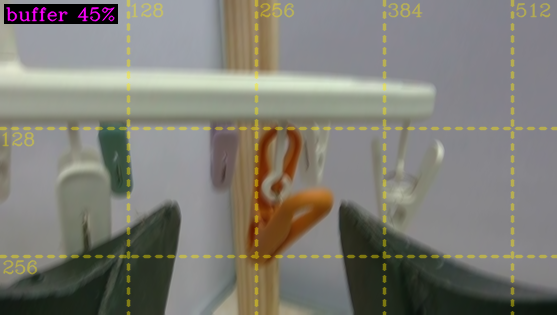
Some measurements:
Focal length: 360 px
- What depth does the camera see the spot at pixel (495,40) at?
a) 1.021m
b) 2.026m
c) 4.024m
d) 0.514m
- d
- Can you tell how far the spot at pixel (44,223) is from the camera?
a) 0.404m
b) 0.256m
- a
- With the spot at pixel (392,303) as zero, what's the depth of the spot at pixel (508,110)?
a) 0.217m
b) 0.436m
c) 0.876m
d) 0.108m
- b
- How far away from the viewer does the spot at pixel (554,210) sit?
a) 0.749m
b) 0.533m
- b
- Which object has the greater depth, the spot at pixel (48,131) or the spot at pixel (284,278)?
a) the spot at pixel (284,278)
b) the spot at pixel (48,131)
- a
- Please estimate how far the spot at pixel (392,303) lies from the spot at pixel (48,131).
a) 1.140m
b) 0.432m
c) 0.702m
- b
